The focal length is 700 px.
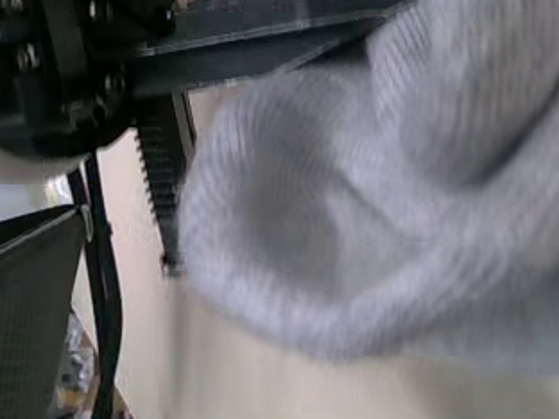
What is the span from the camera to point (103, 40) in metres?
0.123

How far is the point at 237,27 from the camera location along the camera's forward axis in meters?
0.105

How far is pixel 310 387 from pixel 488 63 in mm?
138

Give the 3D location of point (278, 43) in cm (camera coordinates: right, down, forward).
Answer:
(0.0, -2.5, 10.3)

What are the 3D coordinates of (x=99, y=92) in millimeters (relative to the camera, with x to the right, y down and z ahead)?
(-32, -21, 126)

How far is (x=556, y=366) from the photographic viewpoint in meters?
0.077

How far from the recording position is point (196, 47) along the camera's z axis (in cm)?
11.5

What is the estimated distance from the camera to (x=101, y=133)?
5.26 inches

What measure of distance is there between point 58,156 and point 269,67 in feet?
0.181

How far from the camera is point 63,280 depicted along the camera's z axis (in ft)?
0.298

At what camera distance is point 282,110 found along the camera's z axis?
92 millimetres

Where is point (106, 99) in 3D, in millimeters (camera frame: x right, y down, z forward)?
(-31, -20, 126)

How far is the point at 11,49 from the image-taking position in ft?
0.402

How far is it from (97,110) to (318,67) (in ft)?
0.159

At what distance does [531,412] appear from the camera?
107 mm
